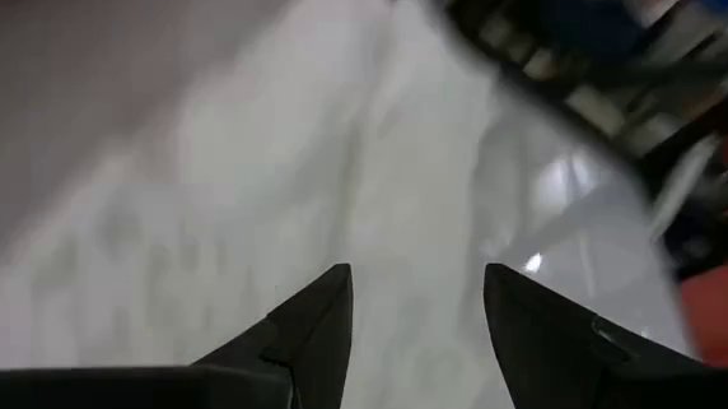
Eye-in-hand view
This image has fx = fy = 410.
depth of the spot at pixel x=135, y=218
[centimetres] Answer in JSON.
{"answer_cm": 22}
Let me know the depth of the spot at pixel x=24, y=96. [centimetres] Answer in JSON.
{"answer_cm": 24}
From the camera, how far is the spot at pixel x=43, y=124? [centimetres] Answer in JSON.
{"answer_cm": 23}
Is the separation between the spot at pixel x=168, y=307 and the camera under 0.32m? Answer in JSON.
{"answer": true}
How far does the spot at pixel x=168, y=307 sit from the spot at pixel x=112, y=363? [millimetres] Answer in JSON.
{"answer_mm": 33}
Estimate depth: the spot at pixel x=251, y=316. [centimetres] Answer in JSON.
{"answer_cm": 22}
